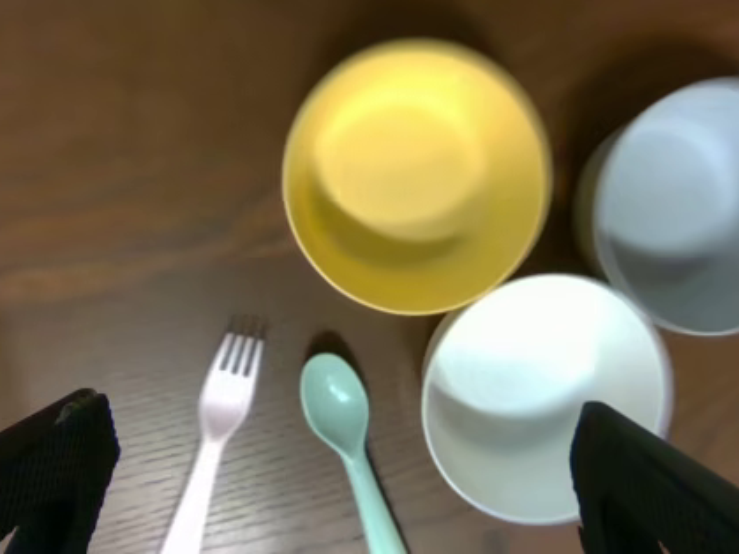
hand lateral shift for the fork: Left 55 millimeters
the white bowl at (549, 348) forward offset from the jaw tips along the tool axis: 189 millimeters
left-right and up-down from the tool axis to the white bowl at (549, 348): Right 117 millimeters and down 117 millimeters
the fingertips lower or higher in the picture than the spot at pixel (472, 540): Higher
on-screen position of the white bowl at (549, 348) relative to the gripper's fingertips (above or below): Above
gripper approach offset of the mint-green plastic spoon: 165 millimeters
